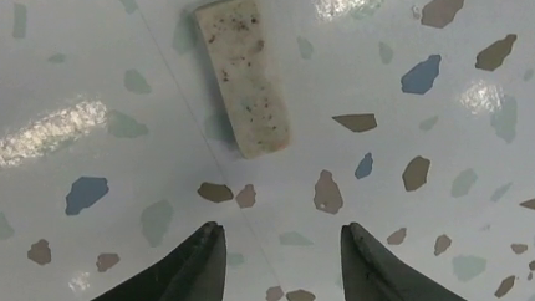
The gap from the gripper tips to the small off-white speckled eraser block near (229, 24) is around 0.068 meters.
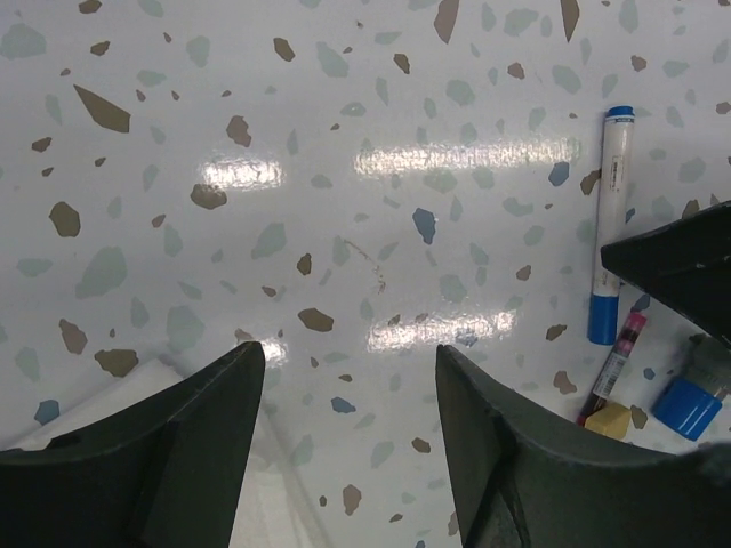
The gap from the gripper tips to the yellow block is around 0.209 meters.
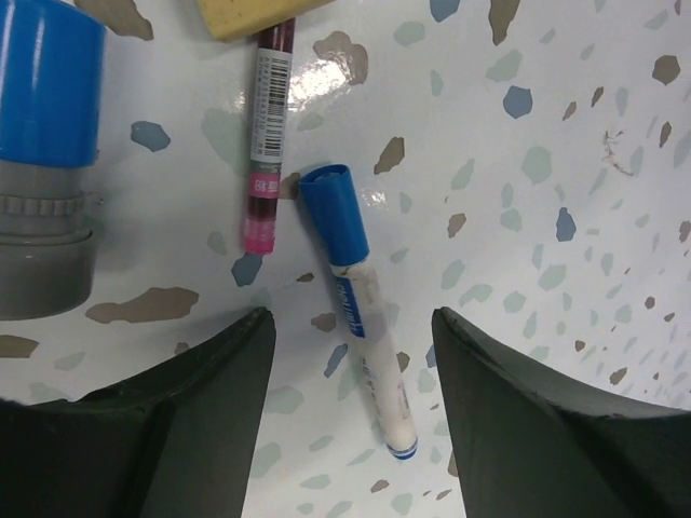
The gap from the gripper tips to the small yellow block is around 0.095 meters.
